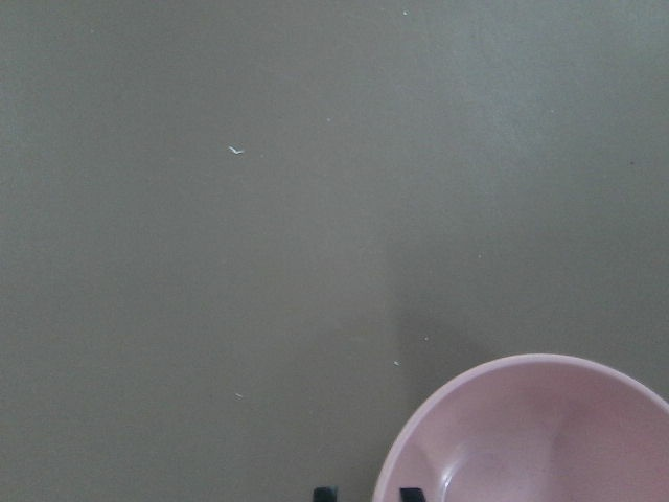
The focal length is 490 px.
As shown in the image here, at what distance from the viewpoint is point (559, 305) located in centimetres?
24.8

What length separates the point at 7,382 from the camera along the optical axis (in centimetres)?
21.1

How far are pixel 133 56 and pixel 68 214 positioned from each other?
0.091 metres

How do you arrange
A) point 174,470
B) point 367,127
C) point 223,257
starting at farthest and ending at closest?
point 367,127 → point 223,257 → point 174,470

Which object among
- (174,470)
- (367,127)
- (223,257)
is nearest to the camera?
(174,470)

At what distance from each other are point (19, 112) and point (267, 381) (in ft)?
0.599

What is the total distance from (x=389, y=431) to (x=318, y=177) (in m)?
0.129

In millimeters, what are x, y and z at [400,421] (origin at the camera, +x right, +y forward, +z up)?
(31, 225, -78)

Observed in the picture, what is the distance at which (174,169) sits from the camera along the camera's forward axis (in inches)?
9.61

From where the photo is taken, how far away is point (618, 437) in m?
0.201

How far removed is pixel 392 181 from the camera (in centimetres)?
25.6

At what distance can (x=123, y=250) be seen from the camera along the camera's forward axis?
231 mm

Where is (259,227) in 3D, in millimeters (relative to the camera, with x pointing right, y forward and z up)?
(-37, 242, 13)

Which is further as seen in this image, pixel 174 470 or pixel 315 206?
pixel 315 206

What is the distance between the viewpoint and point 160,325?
0.737 feet

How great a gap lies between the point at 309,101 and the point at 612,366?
0.207 meters

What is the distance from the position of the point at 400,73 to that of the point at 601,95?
0.120m

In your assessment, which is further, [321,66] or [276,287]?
[321,66]

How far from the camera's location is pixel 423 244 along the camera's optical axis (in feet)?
0.816

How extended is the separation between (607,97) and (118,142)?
27.4cm

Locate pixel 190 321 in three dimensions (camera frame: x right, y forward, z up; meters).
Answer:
(-0.067, 0.226, -0.032)

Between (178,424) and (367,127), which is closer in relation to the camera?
(178,424)

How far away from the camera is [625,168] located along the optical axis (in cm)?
27.3
